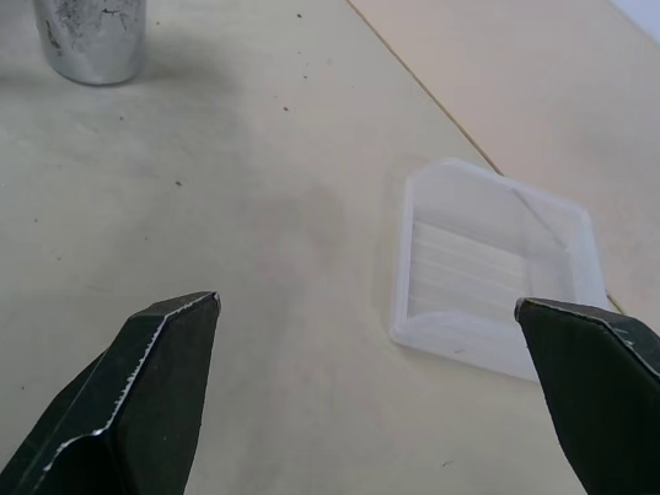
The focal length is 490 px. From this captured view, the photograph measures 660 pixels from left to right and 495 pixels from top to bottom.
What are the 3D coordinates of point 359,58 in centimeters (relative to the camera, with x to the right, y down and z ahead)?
(2.1, -13.5, 34.8)

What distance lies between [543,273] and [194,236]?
0.638ft

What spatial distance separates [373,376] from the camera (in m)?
0.208

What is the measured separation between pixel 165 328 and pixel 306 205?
0.589 ft

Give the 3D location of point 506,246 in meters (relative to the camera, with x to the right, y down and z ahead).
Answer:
(0.102, -0.001, 0.279)

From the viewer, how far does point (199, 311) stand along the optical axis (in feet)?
0.292

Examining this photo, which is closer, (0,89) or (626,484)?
(626,484)

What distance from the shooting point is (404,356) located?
0.216 metres

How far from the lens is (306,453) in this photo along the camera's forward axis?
17.9cm

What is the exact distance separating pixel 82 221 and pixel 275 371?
10.3 centimetres

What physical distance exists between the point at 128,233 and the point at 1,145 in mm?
70

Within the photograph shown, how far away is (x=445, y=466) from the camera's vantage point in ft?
0.626

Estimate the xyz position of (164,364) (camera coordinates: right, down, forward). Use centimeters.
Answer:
(-2.5, 1.7, 7.1)

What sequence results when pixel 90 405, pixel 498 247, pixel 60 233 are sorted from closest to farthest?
pixel 90 405, pixel 60 233, pixel 498 247

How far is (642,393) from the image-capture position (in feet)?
0.216

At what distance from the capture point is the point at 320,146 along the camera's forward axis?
278 mm

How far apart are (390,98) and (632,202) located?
7.77 inches

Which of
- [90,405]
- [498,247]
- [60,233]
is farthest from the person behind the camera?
[498,247]

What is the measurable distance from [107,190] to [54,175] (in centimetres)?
2.3

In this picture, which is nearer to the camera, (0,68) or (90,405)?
(90,405)

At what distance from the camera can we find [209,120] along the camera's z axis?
0.260 metres

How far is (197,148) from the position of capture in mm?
247
